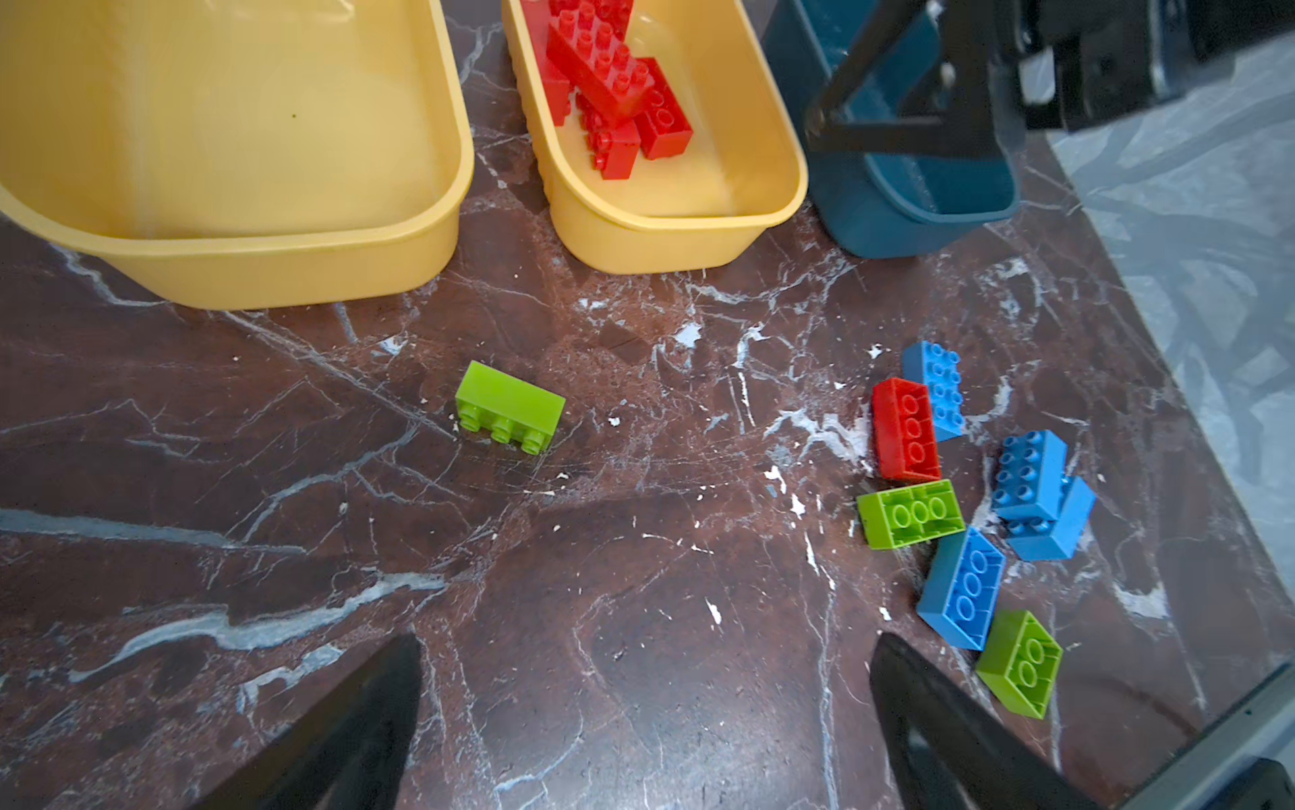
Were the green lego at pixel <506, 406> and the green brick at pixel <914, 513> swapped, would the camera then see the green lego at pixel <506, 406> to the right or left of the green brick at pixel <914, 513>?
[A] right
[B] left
[A] right
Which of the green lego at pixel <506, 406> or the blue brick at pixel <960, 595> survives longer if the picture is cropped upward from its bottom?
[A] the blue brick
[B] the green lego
[B] the green lego
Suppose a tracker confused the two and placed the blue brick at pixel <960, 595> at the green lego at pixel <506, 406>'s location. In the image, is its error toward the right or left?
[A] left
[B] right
[A] left
